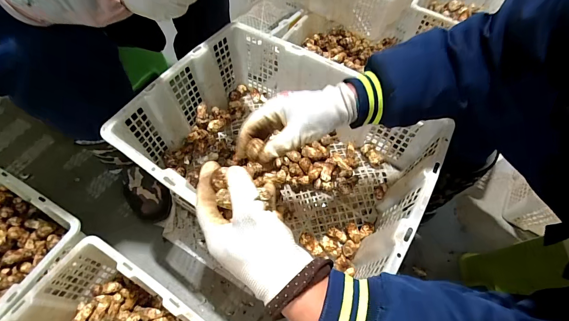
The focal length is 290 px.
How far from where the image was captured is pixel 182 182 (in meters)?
0.42

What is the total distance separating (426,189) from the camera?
1.402ft

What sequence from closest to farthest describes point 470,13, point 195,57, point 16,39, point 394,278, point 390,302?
1. point 390,302
2. point 394,278
3. point 16,39
4. point 195,57
5. point 470,13

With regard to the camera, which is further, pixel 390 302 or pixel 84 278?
pixel 84 278

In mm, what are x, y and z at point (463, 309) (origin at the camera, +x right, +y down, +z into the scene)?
(135, 112, 216)

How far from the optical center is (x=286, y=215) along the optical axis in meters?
0.54

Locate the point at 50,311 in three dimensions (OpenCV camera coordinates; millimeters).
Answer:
(-461, 296, 567)

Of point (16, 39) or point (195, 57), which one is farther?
point (195, 57)

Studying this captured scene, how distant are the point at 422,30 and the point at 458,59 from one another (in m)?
0.62

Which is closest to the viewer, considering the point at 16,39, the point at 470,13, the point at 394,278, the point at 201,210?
the point at 394,278

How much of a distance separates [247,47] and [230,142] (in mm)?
213

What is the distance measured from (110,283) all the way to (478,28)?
0.83 metres

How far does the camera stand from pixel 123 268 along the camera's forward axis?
559 millimetres

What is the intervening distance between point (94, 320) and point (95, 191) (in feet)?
1.21

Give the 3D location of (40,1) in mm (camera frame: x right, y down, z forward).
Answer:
(-295, -192, 349)

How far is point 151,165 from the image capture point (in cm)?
43.3

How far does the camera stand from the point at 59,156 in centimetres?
88.0

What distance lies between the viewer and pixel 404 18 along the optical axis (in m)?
1.12

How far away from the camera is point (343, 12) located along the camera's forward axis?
97.1cm

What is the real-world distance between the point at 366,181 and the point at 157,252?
557 millimetres

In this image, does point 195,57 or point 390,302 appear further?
point 195,57

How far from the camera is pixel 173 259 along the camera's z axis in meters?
0.73

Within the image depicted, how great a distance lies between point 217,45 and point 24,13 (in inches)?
12.09
